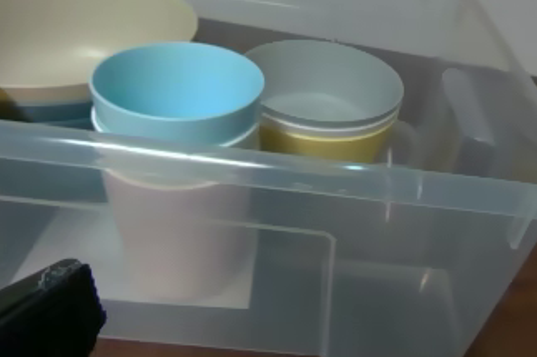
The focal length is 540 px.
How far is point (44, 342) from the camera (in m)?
0.081
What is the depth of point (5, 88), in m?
0.299
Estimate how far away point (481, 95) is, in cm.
32.1
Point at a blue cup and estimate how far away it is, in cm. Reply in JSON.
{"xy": [177, 90], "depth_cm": 26.9}
